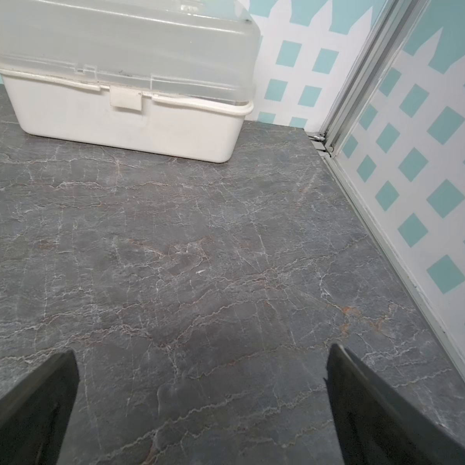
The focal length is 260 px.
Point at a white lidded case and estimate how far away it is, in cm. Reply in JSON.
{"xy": [119, 80], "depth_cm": 25.7}
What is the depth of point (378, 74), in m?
0.39
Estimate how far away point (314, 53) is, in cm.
39.6
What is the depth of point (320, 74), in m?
0.42
